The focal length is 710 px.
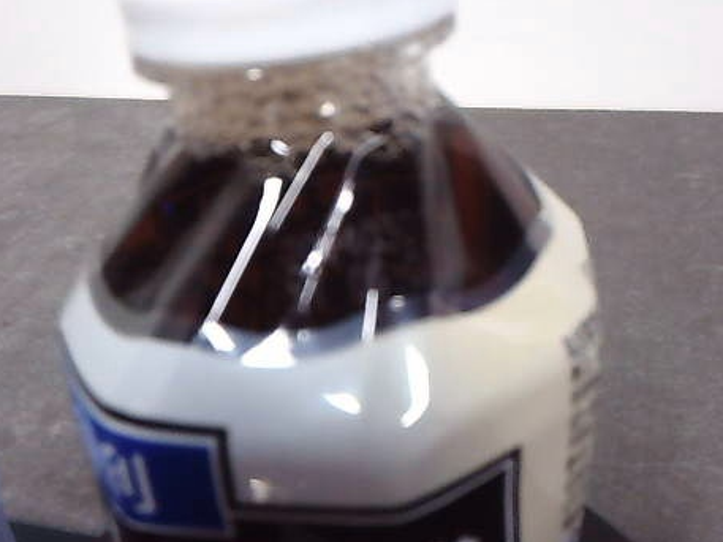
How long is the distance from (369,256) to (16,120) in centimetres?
61.8

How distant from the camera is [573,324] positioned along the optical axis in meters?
0.082

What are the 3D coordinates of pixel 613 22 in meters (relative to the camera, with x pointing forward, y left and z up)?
(0.517, -0.179, 0.177)

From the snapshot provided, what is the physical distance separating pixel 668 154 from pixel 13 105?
538mm

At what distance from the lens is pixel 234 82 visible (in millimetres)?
68

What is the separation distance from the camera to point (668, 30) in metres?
0.512

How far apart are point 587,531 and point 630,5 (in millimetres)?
499

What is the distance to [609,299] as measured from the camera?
0.359 meters

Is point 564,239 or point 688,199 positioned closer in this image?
point 564,239

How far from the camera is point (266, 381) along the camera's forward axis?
60 millimetres

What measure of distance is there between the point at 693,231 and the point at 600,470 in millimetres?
198

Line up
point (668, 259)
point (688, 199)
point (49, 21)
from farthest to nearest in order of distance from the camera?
point (49, 21), point (688, 199), point (668, 259)

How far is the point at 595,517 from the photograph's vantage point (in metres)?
0.094

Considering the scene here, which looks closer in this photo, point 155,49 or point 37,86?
point 155,49

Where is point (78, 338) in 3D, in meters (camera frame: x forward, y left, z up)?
(0.069, 0.028, -0.007)

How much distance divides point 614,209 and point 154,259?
0.408 m

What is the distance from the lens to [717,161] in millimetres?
480

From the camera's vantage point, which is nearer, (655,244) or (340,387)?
(340,387)

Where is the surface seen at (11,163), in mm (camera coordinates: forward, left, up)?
(527, 256, 79)

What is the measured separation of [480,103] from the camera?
56.9 centimetres

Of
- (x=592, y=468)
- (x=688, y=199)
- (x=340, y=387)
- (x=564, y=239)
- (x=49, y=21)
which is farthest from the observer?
(x=49, y=21)

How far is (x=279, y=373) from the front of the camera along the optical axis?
6.1 centimetres
